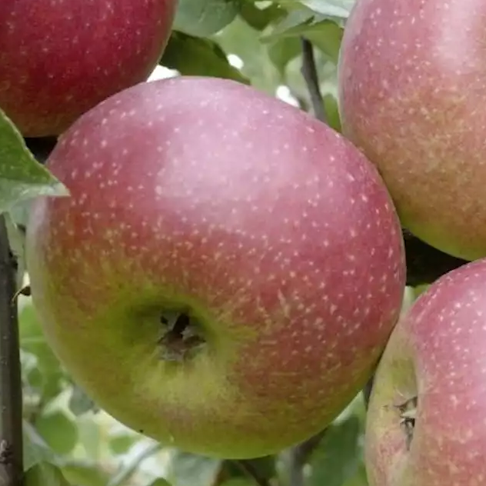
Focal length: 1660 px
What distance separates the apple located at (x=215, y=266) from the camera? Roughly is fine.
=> approximately 13 in
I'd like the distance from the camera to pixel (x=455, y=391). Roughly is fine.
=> approximately 13 in
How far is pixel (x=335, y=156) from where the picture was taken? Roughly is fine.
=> approximately 13 in
